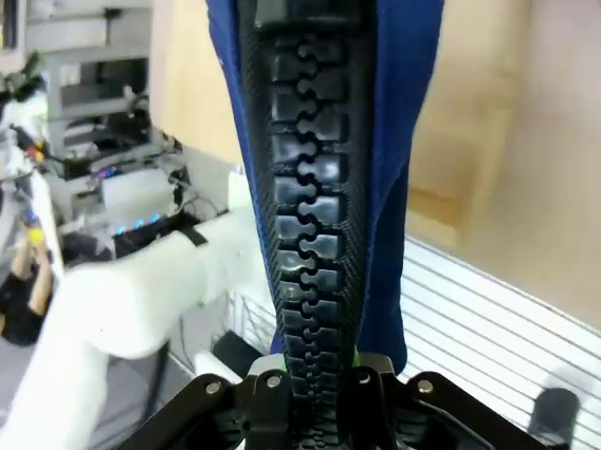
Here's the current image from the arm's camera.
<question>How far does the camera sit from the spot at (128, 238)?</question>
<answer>200.4 cm</answer>
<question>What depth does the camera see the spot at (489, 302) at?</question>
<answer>49.5 cm</answer>
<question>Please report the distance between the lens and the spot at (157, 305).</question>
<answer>45.1 cm</answer>
